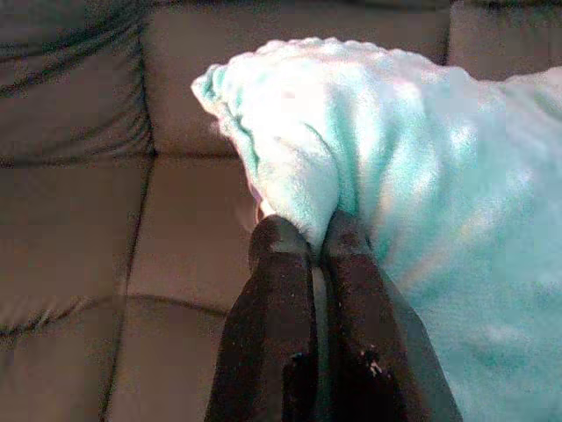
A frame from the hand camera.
distance camera to the surface at (462, 175) = 10 cm
the surface at (242, 309) to the surface at (462, 175) straight line = 7 cm
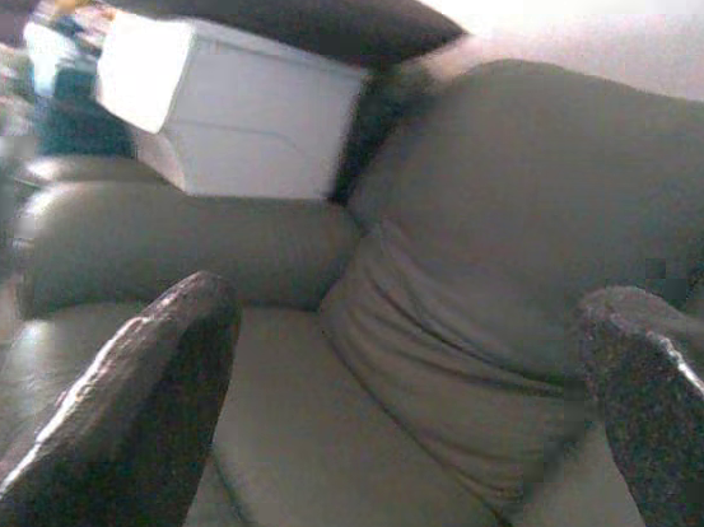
distance camera to the surface at (357, 294) = 89 cm
the surface at (362, 208) to the surface at (626, 349) straight line = 96 cm
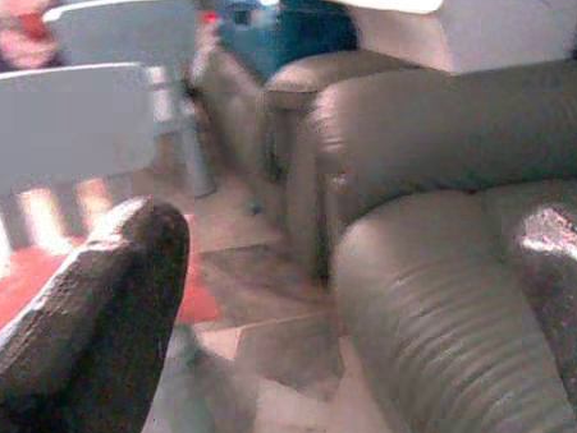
distance camera to the surface at (495, 67) = 90 cm
the surface at (485, 279) to the surface at (349, 422) straight line = 50 cm
